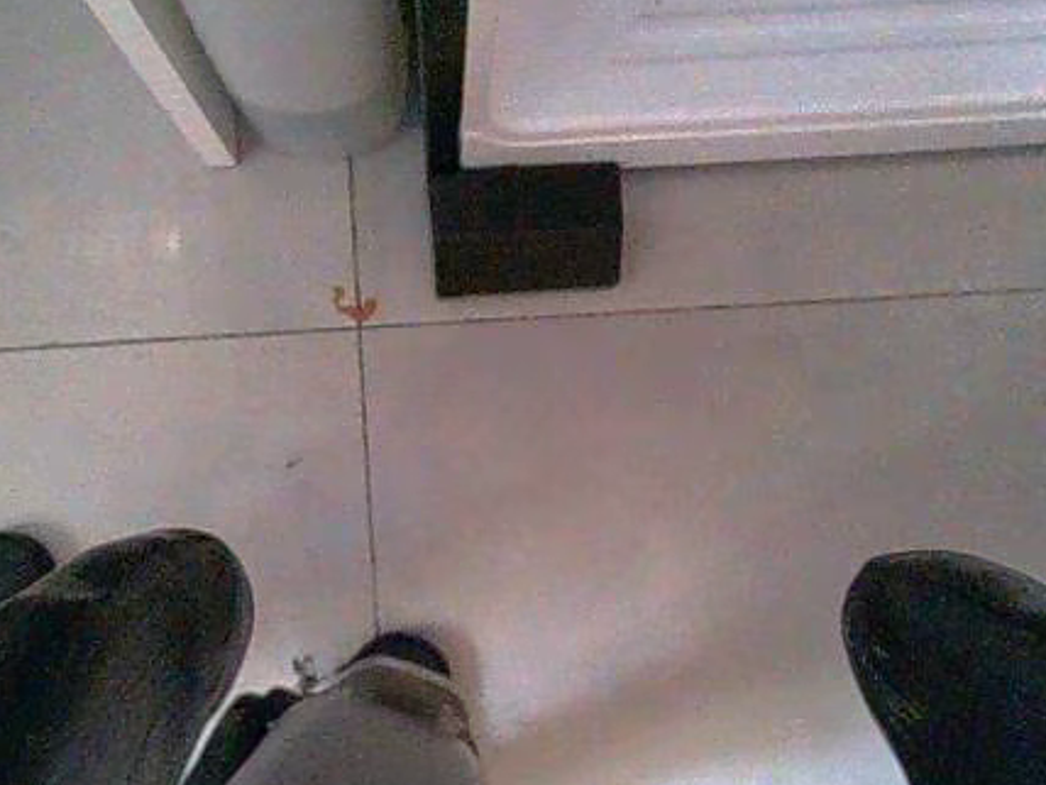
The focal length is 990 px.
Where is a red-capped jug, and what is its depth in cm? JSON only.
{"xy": [277, 8], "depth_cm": 45.0}
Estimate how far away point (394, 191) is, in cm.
62.5
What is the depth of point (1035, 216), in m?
0.63
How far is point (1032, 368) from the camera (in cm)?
63.3
